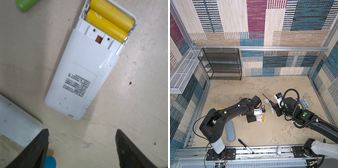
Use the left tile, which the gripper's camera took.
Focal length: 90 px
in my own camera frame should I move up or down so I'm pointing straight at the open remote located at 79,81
up
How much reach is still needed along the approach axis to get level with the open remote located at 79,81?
approximately 31 mm
